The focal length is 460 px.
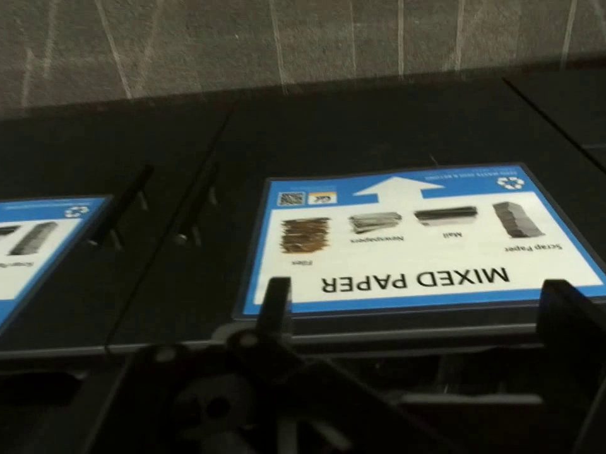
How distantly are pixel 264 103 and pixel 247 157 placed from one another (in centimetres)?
23.0

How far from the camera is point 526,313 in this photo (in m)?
0.326

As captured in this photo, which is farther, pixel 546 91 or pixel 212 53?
pixel 212 53

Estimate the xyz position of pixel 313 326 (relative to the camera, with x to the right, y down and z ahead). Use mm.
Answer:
(8, 73, 341)

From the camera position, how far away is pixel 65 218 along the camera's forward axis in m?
0.520

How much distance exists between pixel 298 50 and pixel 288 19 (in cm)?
5.8

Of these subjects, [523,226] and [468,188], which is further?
[468,188]

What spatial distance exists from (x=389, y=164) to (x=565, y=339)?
43.1 cm

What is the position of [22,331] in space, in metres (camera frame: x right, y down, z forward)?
(-0.217, 0.081, 0.371)

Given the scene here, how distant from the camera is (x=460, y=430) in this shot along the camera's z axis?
88mm

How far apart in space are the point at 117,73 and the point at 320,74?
400mm

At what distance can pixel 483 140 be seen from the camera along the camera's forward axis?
0.584m

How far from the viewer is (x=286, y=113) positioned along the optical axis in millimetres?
754

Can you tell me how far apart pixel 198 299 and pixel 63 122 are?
608 millimetres

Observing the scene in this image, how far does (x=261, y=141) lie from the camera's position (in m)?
0.661

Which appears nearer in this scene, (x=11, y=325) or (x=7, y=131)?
(x=11, y=325)

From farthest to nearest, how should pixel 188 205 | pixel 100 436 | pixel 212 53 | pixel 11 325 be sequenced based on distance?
pixel 212 53 > pixel 188 205 > pixel 11 325 > pixel 100 436

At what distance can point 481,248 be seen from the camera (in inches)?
15.53

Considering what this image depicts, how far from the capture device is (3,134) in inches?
31.50

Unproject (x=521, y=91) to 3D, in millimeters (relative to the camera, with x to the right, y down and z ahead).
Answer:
(353, -220, 731)

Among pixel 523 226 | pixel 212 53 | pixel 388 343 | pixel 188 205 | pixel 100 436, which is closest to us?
pixel 100 436

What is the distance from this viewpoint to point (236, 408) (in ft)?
0.380

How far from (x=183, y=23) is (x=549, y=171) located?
2.298 ft
